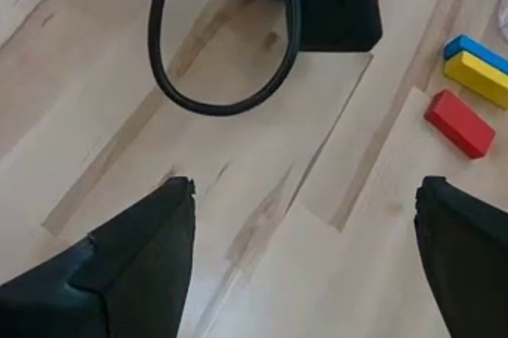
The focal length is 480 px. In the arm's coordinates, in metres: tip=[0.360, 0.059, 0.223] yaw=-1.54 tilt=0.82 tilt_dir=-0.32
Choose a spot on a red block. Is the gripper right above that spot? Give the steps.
Red block: pixel (452, 116)
Going straight down, the gripper lands at: (160, 277)
Error right in the picture ≈ 0.237 m
Error up in the picture ≈ 0.136 m
Picture right, in the arm's axes = (cos(yaw), sin(yaw)) = (cos(-1.54), sin(-1.54)) = (0.031, -1.000)
Picture up, in the arm's axes = (-sin(yaw), cos(yaw)) = (1.000, 0.031)
Move = error right × picture right + error up × picture up = 0.237 × (0.031, -1.000) + 0.136 × (1.000, 0.031) = (0.143, -0.233) m
New position = tip + move = (0.360, 0.059) + (0.143, -0.233) = (0.503, -0.174) m
Length of the move = √(0.143² + (-0.233)²) = 0.273 m
Lined up (within 0.02 m)? 0.273 ≥ 0.02, so no
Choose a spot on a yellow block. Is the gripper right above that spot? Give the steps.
Yellow block: pixel (468, 70)
Going straight down, the gripper lands at: (160, 277)
Error right in the picture ≈ 0.258 m
Error up in the picture ≈ 0.180 m
Picture right, in the arm's axes = (cos(yaw), sin(yaw)) = (cos(-1.54), sin(-1.54)) = (0.031, -1.000)
Picture up, in the arm's axes = (-sin(yaw), cos(yaw)) = (1.000, 0.031)
Move = error right × picture right + error up × picture up = 0.258 × (0.031, -1.000) + 0.180 × (1.000, 0.031) = (0.188, -0.252) m
New position = tip + move = (0.360, 0.059) + (0.188, -0.252) = (0.548, -0.193) m
Length of the move = √(0.188² + (-0.252)²) = 0.314 m
Lined up (within 0.02 m)? 0.314 ≥ 0.02, so no
